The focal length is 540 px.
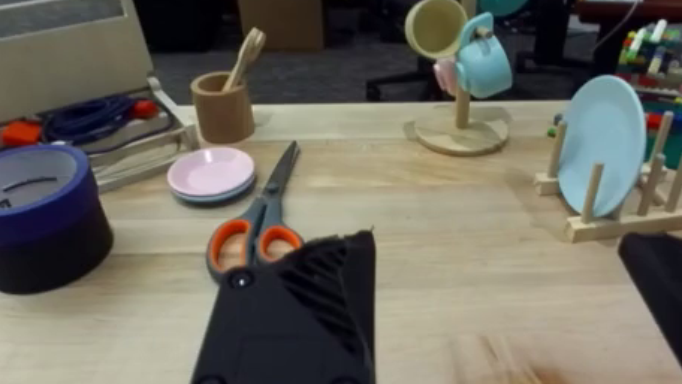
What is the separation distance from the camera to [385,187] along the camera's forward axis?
51.3cm

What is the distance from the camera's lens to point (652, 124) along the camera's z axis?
1.821ft

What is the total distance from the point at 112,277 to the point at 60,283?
36 mm

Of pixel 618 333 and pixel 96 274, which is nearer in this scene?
pixel 618 333

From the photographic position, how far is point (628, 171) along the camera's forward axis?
0.401 meters

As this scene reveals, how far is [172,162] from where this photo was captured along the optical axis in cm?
55.4

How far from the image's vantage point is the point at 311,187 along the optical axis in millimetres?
519

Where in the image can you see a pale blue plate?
(600, 144)

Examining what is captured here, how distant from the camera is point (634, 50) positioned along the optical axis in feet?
1.742

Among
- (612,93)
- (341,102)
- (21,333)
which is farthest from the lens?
(341,102)

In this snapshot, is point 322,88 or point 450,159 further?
point 322,88

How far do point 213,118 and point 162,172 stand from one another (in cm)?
7.7

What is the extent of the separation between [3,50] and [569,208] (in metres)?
0.544

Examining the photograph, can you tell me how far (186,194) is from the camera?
493 mm

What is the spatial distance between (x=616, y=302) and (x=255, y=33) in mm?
422

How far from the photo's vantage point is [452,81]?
565 mm

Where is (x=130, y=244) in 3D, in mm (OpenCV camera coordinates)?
(-173, 44, 462)

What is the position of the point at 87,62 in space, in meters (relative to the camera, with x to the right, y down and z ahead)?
(-0.255, -0.131, 0.571)
